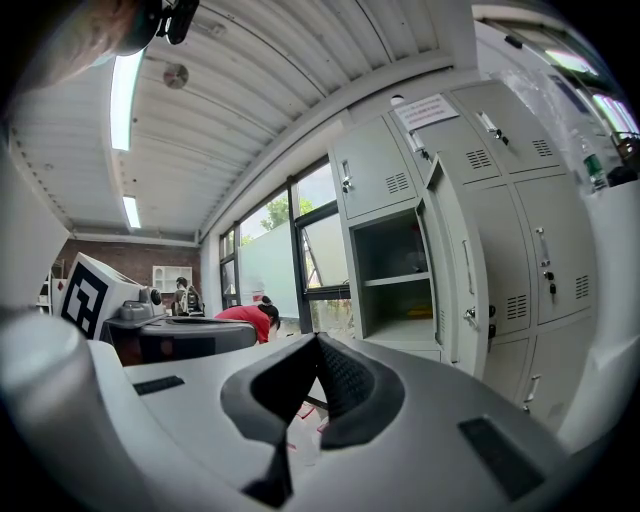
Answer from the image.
Is the point at 346,238 more than 1 metre from where the picture was taken? Reply YES or NO.
=> NO
Is the point at 271,200 more than 3 metres from where the picture was taken? Reply YES or NO.
=> NO
Is the point at 327,289 more than 3 metres from where the picture was taken? Reply YES or NO.
=> NO
Is the point at 359,209 more than 0.3 metres from where the picture was taken? Reply YES or NO.
=> YES
Is the point at 244,226 more than 4.9 metres from where the picture was taken? Reply YES or NO.
=> NO
Is the point at 416,324 more than 0.9 metres from where the picture was taken? Reply YES or NO.
=> NO
Compute the depth of the point at 186,250 in camera coordinates. Round it.
=> 3.1 metres
